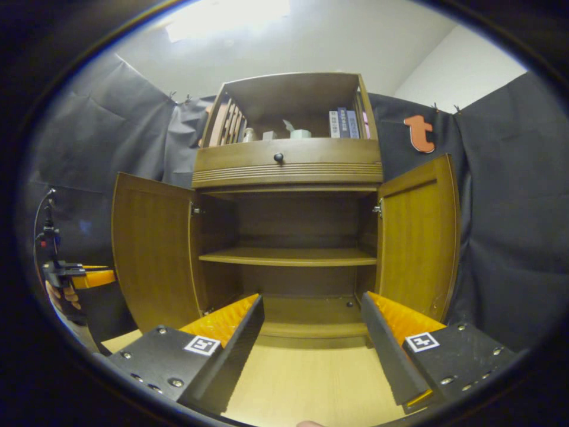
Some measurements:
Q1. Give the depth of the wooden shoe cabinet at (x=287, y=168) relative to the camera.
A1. 0.498 m, roughly.

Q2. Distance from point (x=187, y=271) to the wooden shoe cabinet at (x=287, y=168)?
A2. Around 0.436 m, point to point.

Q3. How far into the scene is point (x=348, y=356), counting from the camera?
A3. The depth is 0.400 m.

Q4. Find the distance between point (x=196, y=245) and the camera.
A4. Point (x=196, y=245) sits about 0.536 m away.

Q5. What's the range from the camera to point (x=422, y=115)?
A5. Approximately 0.810 m.

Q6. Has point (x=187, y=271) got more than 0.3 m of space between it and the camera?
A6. yes

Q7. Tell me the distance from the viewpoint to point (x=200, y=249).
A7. I'd say 0.551 m.

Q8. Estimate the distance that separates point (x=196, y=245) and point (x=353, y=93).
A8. I get 0.935 m.

